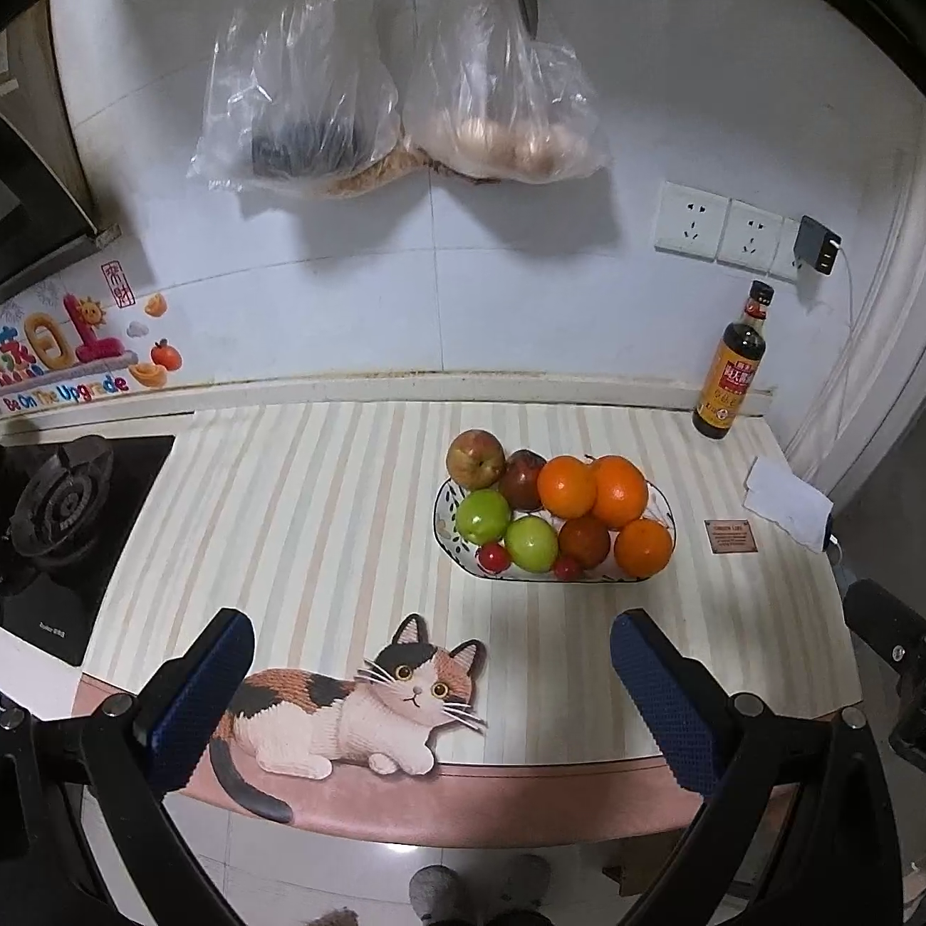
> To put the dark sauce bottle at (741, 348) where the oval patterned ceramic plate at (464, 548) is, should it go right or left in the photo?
left
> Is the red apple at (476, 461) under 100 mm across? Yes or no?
yes
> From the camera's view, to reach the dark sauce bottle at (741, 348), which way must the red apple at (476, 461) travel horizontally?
right
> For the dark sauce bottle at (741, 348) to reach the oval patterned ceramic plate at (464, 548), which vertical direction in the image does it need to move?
down
